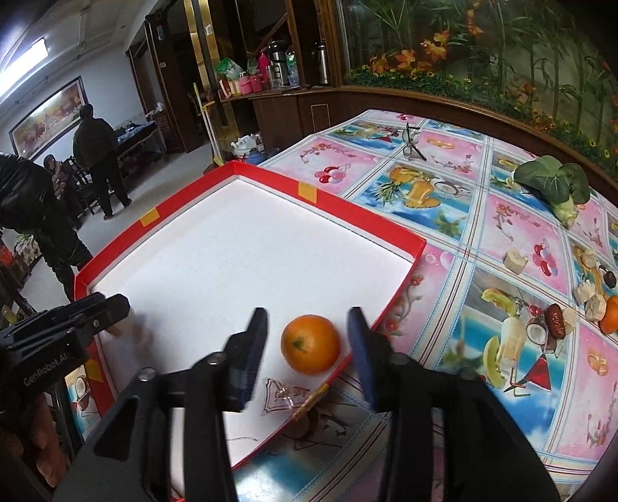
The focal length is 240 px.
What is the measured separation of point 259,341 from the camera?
0.092m

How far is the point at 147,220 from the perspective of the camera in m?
0.227

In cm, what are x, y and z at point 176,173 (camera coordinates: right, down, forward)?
(-154.4, -96.2, 241.5)

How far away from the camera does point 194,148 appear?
3012 millimetres

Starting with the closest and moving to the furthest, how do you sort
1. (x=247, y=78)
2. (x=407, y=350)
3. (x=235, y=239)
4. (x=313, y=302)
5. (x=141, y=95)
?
(x=407, y=350), (x=313, y=302), (x=235, y=239), (x=247, y=78), (x=141, y=95)

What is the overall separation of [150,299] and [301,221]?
15.8 cm

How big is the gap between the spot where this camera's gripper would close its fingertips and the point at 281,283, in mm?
52

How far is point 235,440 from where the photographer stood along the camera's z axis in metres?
0.101

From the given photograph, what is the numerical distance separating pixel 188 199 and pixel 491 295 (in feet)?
1.069

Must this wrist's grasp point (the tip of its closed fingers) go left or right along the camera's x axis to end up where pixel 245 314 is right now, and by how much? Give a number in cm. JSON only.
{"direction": "left", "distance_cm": 4.3}

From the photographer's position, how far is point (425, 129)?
36.1 centimetres

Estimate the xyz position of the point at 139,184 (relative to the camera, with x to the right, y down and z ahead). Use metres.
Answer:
(-2.223, -0.935, 2.511)

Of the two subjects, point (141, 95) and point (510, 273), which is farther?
point (141, 95)

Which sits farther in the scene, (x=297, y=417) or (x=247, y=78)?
(x=247, y=78)

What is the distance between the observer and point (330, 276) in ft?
0.575

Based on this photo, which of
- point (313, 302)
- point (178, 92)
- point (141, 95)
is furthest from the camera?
point (141, 95)

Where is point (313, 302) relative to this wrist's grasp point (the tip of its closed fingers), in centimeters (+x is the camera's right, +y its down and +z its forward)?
(0.4, -0.4, 3.2)

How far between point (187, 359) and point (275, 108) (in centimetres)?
146.9

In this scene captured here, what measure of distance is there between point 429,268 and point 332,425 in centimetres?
13.7

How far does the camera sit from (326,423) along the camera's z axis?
11.0 cm

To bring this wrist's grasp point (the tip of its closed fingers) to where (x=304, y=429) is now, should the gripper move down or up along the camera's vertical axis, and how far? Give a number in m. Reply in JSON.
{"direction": "down", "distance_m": 0.063}

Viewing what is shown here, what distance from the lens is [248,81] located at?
4.276 ft

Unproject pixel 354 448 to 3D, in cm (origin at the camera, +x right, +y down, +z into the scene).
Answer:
(2.7, 10.6, 9.7)

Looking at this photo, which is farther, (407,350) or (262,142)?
(262,142)

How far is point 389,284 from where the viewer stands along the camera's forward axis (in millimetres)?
165

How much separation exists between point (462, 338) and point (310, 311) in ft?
0.355

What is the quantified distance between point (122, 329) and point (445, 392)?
22.9cm
